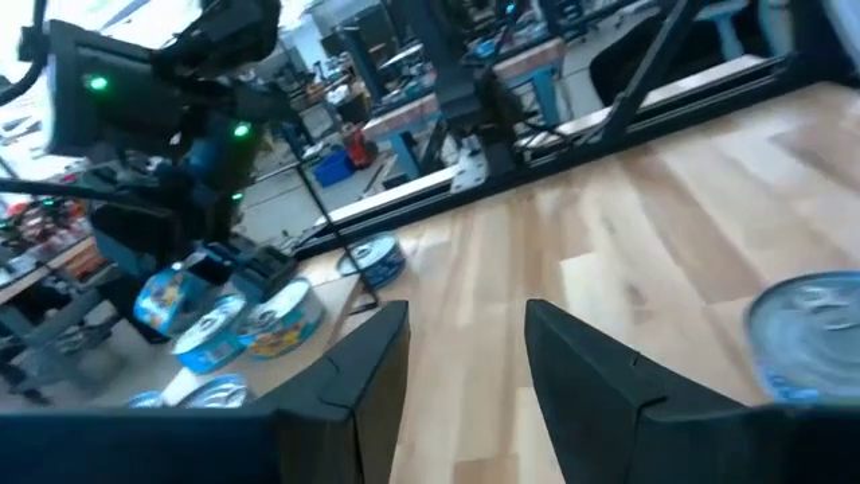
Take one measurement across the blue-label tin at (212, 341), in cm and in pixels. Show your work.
True size ≈ 7.4 cm
Endpoints: (187, 367), (242, 312)
Apparent size = √((242 - 187)² + (367 - 312)²) = 78 px
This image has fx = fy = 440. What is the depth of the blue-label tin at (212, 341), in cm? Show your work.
Depth = focal length × true size / apparent size = 440 × 7.4 / 78 = 41.7 cm
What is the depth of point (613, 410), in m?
0.065
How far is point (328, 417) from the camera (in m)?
0.052
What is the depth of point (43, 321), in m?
2.886
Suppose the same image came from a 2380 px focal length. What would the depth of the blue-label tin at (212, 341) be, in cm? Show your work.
Depth = focal length × true size / apparent size = 2380 × 7.4 / 78 = 225.8 cm
